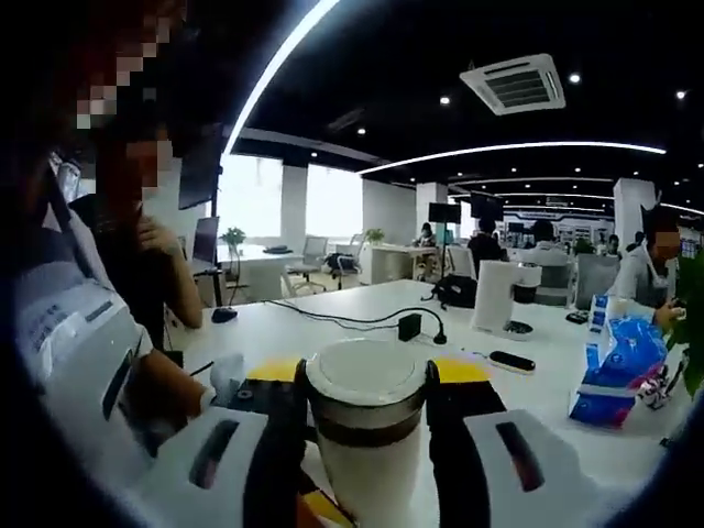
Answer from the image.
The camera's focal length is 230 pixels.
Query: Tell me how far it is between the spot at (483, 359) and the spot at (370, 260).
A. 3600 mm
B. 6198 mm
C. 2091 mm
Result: A. 3600 mm
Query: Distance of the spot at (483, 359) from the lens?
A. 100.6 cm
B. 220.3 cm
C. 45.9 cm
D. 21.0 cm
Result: C. 45.9 cm
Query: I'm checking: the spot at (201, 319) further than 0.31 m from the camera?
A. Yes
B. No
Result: A. Yes
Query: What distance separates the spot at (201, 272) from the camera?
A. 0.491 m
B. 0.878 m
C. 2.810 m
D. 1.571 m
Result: B. 0.878 m
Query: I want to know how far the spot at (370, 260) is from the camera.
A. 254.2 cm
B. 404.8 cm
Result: B. 404.8 cm
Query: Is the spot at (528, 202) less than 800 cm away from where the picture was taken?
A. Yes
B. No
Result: A. Yes
